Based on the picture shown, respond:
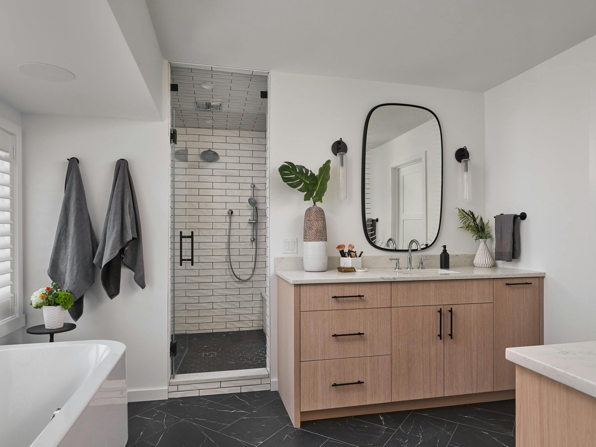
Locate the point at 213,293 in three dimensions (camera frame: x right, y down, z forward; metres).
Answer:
(-0.91, 0.75, 4.23)

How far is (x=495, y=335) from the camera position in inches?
103

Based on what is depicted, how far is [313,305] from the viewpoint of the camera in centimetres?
235

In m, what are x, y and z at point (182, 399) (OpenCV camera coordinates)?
(-0.81, 1.24, 2.75)

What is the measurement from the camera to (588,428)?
0.81 meters

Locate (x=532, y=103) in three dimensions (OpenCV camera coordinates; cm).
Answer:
(177, -91, 289)

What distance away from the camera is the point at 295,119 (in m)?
3.00

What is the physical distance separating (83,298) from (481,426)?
8.74 feet

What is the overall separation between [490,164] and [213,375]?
9.33 feet

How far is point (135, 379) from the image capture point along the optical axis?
272cm

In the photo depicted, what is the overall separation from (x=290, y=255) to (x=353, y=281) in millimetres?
704

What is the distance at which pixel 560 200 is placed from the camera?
2.64 metres

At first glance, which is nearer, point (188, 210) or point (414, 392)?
point (414, 392)

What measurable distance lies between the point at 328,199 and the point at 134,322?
1.66 m

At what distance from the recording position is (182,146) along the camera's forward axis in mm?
3998

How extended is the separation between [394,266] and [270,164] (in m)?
1.27

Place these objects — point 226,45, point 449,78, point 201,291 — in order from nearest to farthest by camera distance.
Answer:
point 226,45
point 449,78
point 201,291

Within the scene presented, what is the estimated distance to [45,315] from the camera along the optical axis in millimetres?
2329

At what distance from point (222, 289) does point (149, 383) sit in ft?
5.17

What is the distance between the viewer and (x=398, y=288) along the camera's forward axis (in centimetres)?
247

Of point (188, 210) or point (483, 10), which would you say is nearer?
point (483, 10)

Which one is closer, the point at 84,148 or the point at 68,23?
the point at 68,23

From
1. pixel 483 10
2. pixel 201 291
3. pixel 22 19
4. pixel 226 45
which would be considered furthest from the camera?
pixel 201 291
